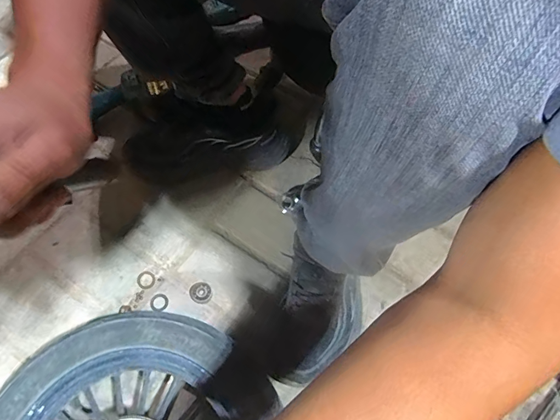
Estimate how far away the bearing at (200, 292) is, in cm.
57.1
